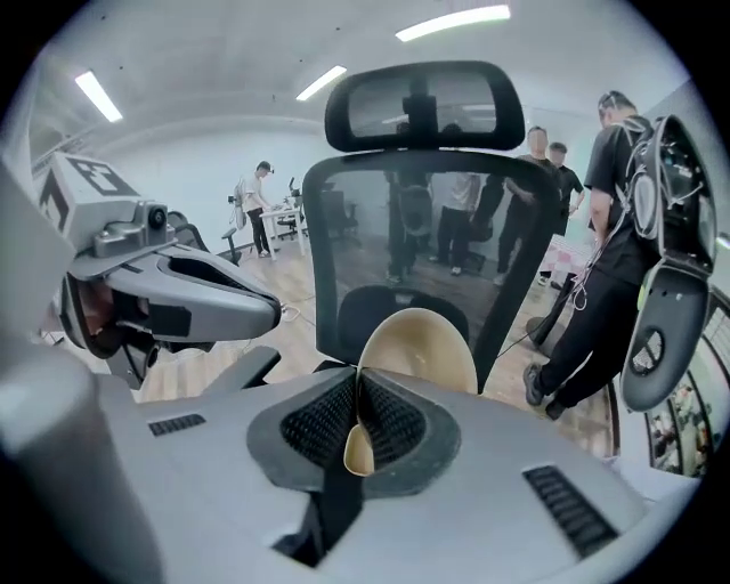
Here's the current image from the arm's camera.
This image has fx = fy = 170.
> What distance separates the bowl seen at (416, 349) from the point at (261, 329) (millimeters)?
124
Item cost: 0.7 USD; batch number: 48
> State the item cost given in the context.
0.7 USD
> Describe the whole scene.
A grey gripper holds a beige, bowl-like object in front of a black mesh office chair with a headrest. Several people in dark or light tops stand around a bright room with a wood-look floor and white walls. Another grey gripper device is on the left, and long lights shine from the ceiling.
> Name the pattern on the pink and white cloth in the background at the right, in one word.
Checked
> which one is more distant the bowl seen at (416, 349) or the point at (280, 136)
point at (280, 136)
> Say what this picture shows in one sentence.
A fisheye view from a gripper shows it holding a beige rounded object near a black mesh office chair, with people standing in a bright room behind.
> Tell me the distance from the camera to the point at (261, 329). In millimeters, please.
110
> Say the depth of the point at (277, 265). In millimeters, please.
2728
